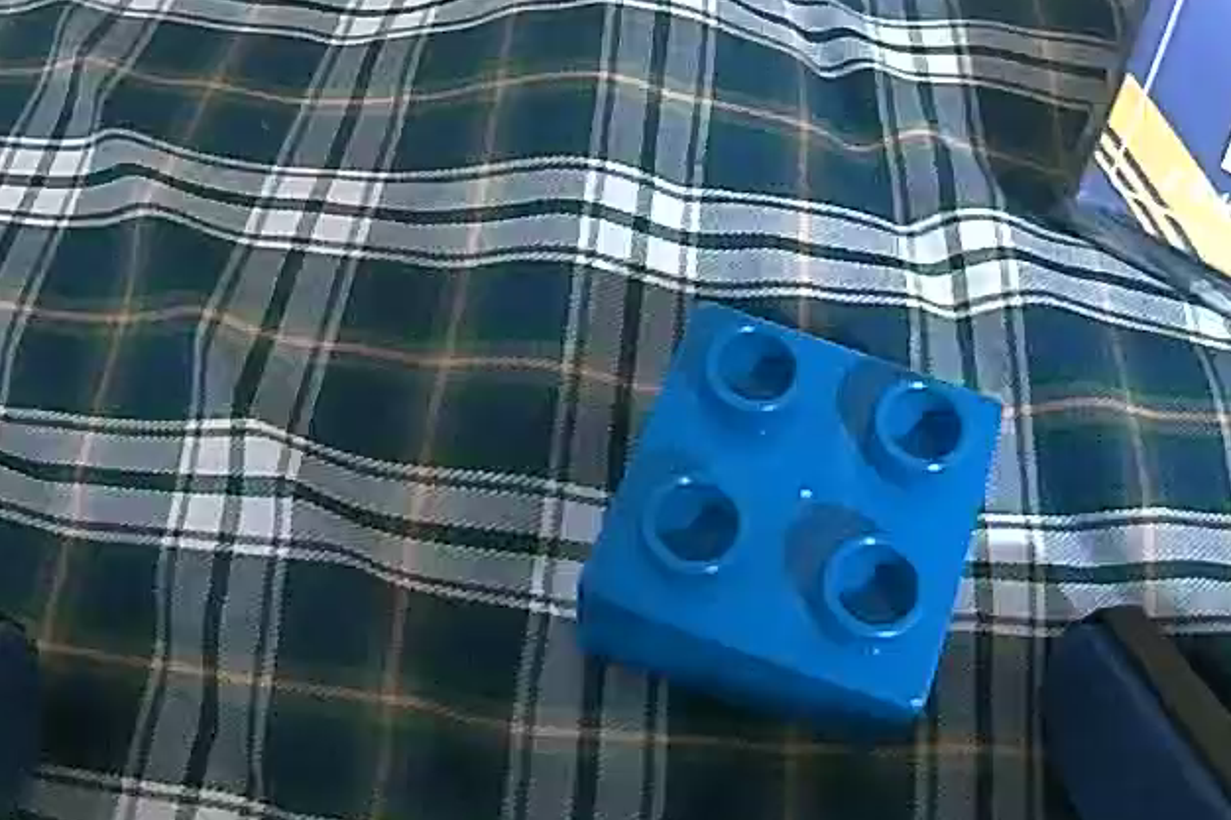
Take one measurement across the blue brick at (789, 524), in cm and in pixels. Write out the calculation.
True size ≈ 3.1 cm
Endpoints: (624, 468), (961, 583)
Size in the image = √((961 - 624)² + (583 - 468)²) = 356 px
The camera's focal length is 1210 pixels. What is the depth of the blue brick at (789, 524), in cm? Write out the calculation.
Distance = focal length × true size / size in the image = 1210 × 3.1 / 356 = 10.5 cm
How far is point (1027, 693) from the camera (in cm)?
10.7
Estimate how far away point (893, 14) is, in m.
0.17
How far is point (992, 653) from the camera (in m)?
0.11
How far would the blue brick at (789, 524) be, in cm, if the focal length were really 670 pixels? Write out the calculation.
Distance = focal length × true size / size in the image = 670 × 3.1 / 356 = 5.8 cm
